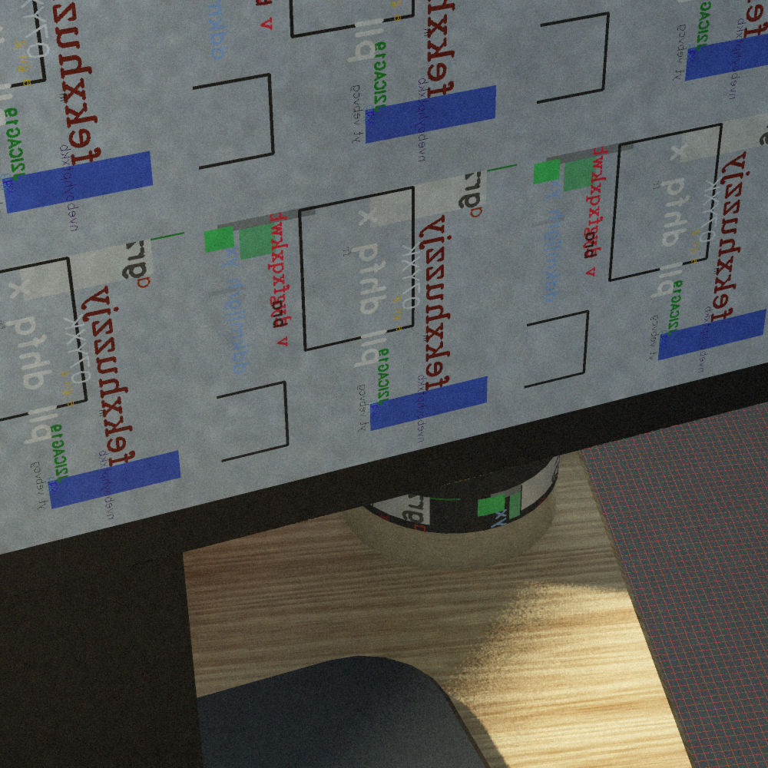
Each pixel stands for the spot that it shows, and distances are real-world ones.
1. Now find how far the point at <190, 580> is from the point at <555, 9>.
about 11.1in
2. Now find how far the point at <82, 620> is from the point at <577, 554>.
about 9.1in
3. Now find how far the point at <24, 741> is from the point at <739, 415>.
about 65.5in
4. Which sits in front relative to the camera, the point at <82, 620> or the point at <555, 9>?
the point at <555, 9>
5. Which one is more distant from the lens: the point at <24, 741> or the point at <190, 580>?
the point at <190, 580>
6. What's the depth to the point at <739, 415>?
about 77.7in
